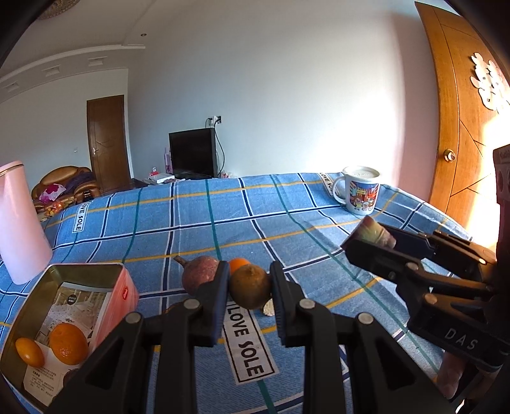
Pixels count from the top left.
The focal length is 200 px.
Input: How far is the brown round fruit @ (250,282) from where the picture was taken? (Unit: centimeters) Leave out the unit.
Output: 10
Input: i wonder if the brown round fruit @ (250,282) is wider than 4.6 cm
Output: no
